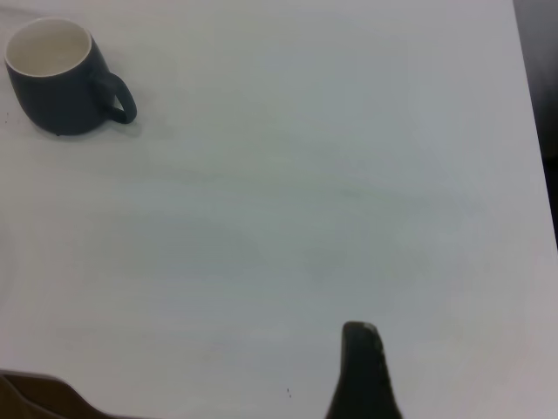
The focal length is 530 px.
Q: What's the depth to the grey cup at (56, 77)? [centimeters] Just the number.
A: 48.6
